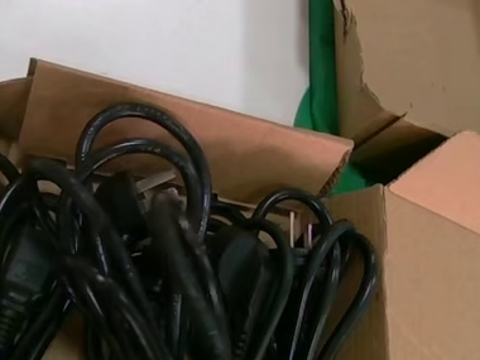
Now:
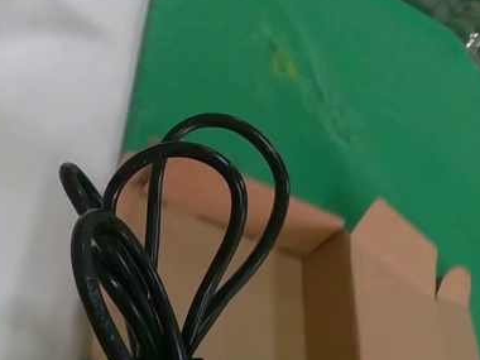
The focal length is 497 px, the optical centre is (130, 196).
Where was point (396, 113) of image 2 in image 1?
out of view
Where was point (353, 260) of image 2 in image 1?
out of view
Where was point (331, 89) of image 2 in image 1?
out of view
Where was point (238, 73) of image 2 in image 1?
out of view
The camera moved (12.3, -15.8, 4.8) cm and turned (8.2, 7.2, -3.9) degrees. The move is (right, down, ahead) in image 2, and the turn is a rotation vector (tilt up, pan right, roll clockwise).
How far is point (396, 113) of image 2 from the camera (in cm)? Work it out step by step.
Match in image 1: out of view, so can't triangulate
Estimated depth ~ 63.8 cm
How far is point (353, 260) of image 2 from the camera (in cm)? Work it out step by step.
Match in image 1: out of view, so can't triangulate
Estimated depth ~ 40.7 cm
